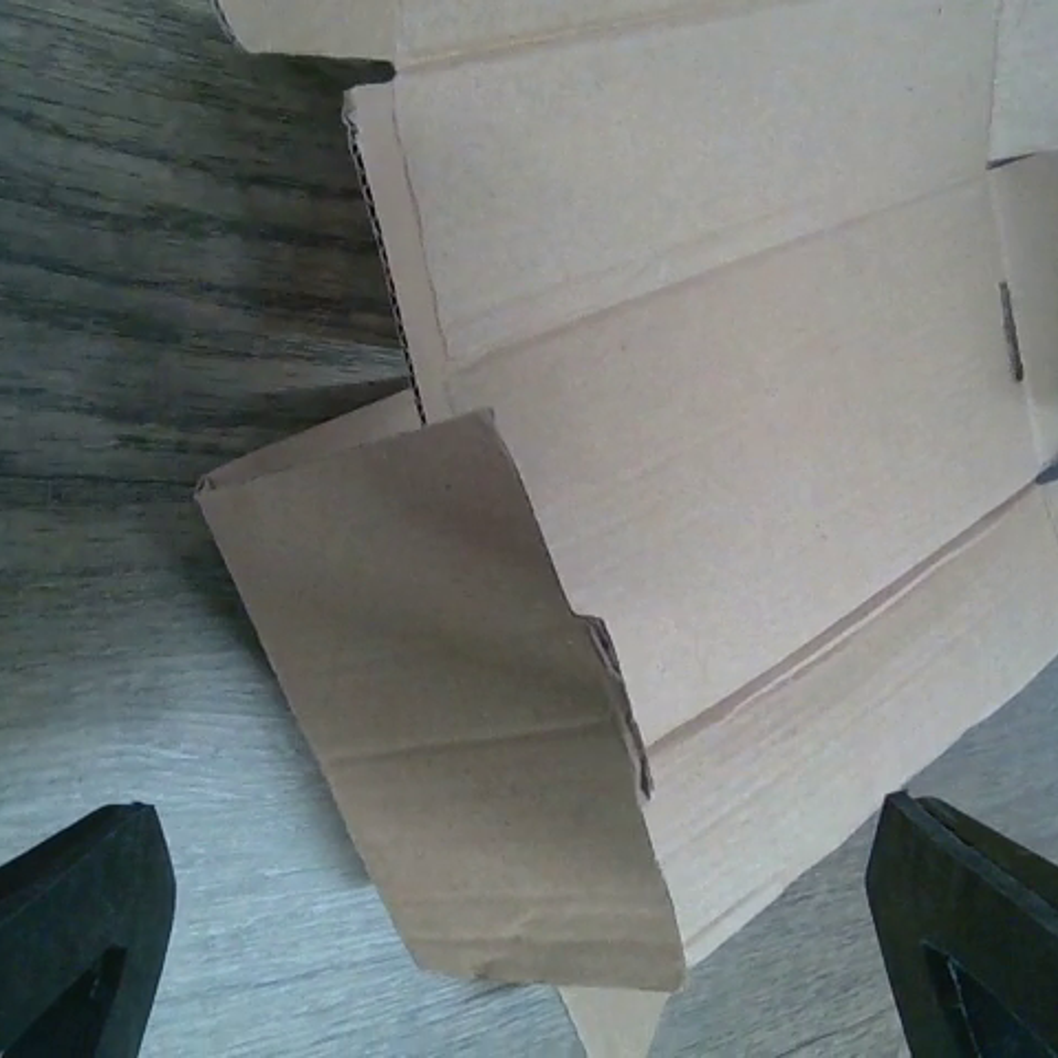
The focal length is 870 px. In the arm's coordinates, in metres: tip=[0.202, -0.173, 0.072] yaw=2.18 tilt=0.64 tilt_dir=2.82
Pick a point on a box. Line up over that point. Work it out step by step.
Box: at (695, 545)
Spot straight below the gripper: (403, 768)
Offset right in the image ≈ 0.084 m
Offset up in the image ≈ 0.027 m
Image right, in the arm's axes = (cos(yaw), sin(yaw)) = (cos(2.18), sin(2.18)) = (-0.572, 0.820)
Image up, in the arm's axes = (-sin(yaw), cos(yaw)) = (-0.820, -0.572)
Move = offset right * image right + offset up * image up = 0.084 * (-0.572, 0.820) + 0.027 * (-0.820, -0.572) = (-0.070, 0.053) m
Goal = tip + move = (0.202, -0.173) + (-0.070, 0.053) = (0.132, -0.120) m
Distance to move = sqrt((-0.070)^2 + 0.053^2) = 0.088 m
Lined up to begin with (within 0.02 m)? 0.088 >= 0.02, so no
